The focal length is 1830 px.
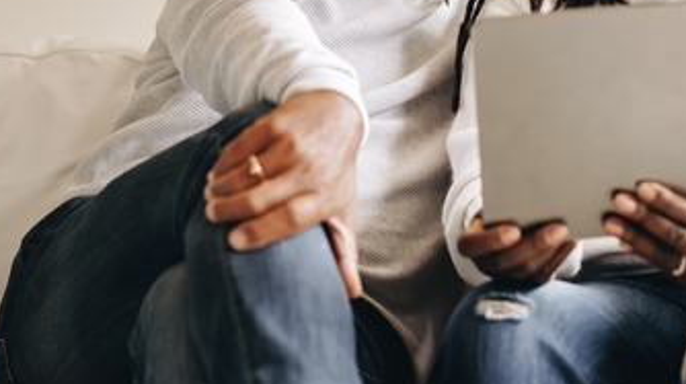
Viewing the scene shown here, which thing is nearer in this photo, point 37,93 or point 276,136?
point 276,136

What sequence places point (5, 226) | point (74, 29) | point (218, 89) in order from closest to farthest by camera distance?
point (218, 89) → point (5, 226) → point (74, 29)

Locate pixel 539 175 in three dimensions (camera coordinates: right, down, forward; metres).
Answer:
(0.17, -0.01, 1.55)

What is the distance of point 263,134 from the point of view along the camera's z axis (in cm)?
154

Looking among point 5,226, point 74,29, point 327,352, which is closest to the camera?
point 327,352

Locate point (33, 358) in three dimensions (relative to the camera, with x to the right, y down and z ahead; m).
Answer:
(-0.30, 0.16, 1.79)

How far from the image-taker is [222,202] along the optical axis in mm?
1499

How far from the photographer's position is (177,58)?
183cm

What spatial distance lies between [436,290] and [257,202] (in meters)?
0.50

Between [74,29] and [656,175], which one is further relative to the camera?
[74,29]

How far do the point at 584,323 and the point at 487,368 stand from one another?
0.11 meters

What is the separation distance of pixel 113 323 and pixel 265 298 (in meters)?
0.33

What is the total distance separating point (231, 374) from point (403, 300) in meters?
0.49

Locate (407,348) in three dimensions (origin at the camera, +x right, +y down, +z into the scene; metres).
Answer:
(0.06, 0.16, 1.85)

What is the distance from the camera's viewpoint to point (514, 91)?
1.52 m

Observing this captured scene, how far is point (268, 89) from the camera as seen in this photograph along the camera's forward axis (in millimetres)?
1621

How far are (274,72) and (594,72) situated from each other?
0.96 ft

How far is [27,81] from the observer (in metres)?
2.21

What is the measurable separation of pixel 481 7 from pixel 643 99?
1.63 ft

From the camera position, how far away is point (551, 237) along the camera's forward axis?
1583 mm

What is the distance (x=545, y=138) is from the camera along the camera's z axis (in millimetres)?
1531

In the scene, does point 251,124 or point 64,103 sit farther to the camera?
point 64,103

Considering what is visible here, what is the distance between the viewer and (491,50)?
1.51 meters
